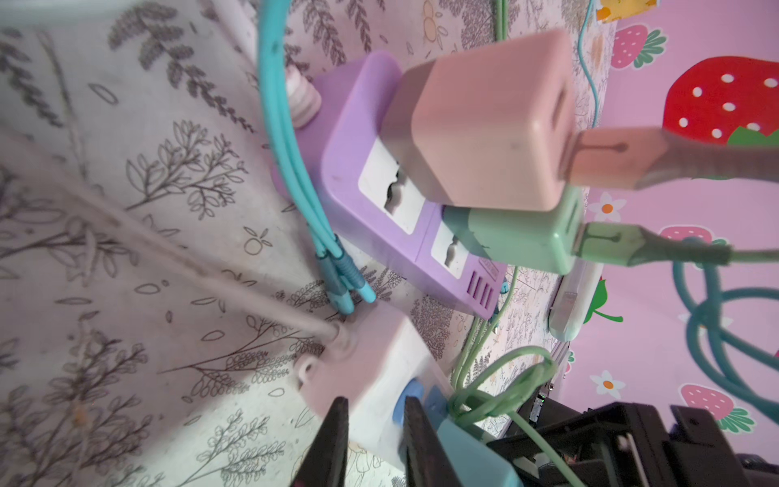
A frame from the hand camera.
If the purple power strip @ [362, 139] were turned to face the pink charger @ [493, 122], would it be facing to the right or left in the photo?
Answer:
right
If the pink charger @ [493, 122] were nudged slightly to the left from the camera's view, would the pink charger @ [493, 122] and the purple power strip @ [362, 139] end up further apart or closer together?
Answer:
closer together
